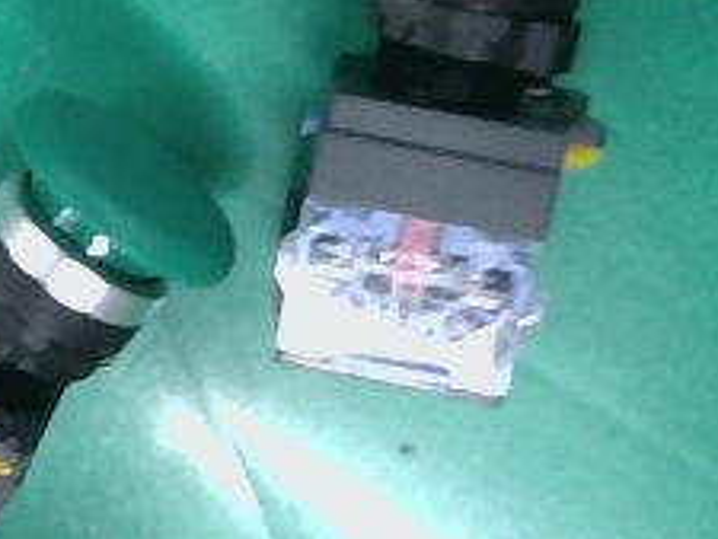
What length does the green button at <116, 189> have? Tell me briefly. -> Judging from the image, the green button at <116, 189> is about 0.04m long.
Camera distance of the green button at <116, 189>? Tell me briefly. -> The distance from the camera to the green button at <116, 189> is 0.20m.
